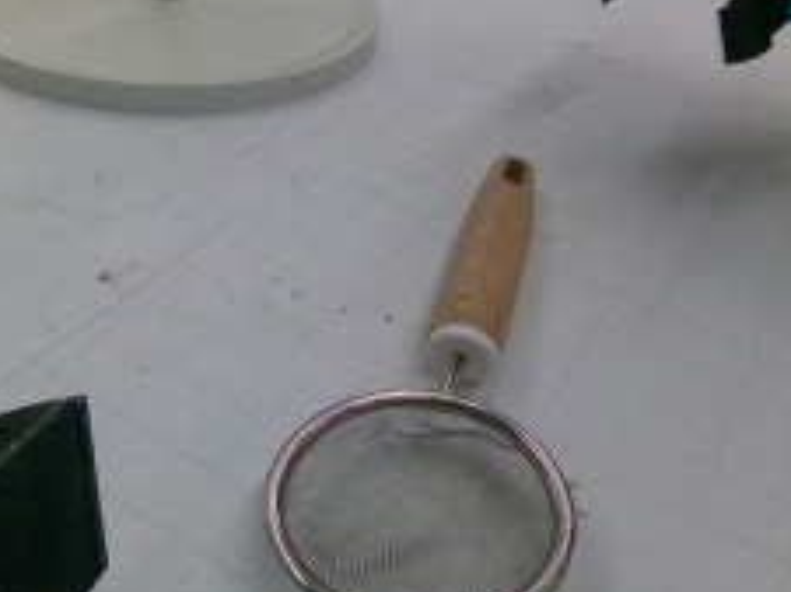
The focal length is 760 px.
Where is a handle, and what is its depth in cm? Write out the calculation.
Location: (484, 274)
Endpoints: (454, 256), (521, 276)
Span in the image = √((521 − 454)² + (276 − 256)²) = 70 px
Real span ≈ 2.2 cm
Depth = focal length × real span / span in the image = 760 × 2.2 / 70 = 23.9 cm
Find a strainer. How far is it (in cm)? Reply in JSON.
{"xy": [418, 492], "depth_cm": 19.3}
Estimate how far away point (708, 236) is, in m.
0.298
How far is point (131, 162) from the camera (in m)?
0.285
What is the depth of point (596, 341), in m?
0.243
